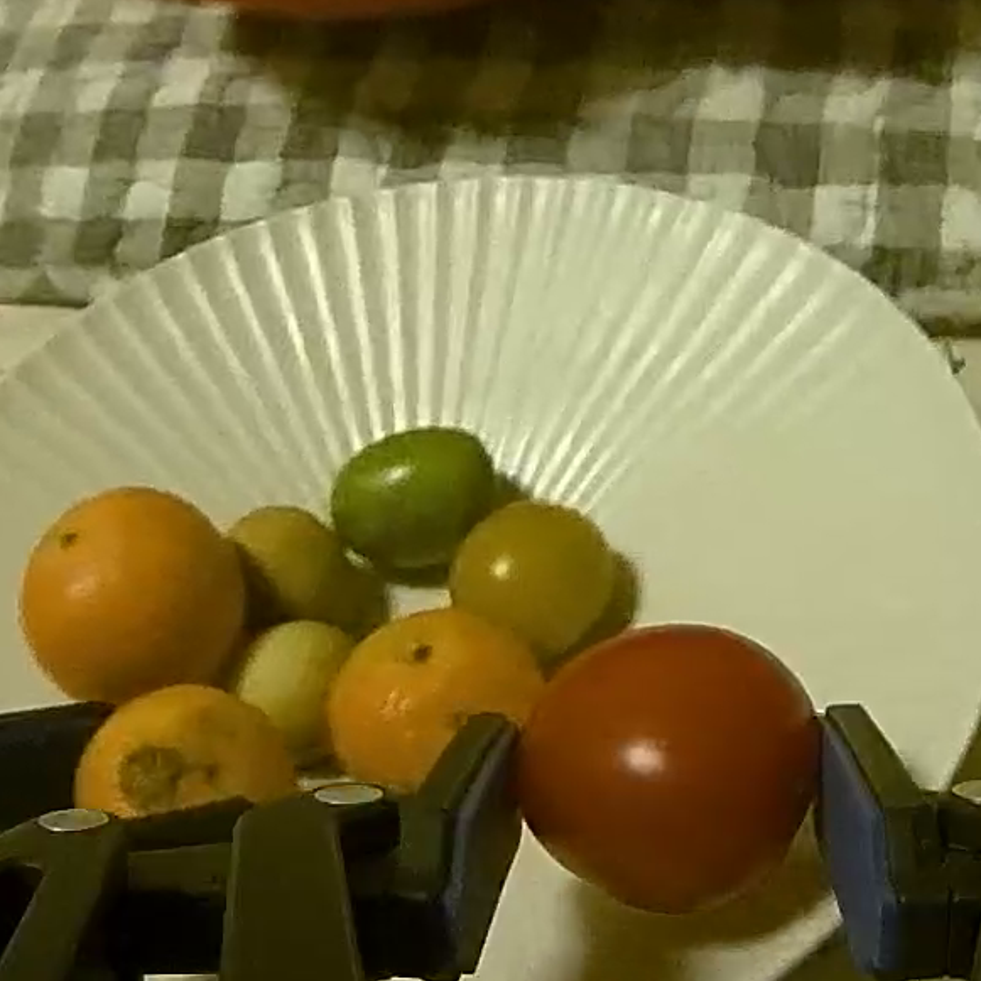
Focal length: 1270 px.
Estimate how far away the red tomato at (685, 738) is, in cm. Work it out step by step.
True span ≈ 3.1 cm
Edge pixels: (592, 885), (749, 639)
Span in the image = √((749 - 592)² + (885 - 639)²) = 292 px
Depth = focal length × true span / span in the image = 1270 × 3.1 / 292 = 13.5 cm
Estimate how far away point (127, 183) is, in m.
0.315
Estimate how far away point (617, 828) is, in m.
0.124
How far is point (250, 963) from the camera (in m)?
0.071
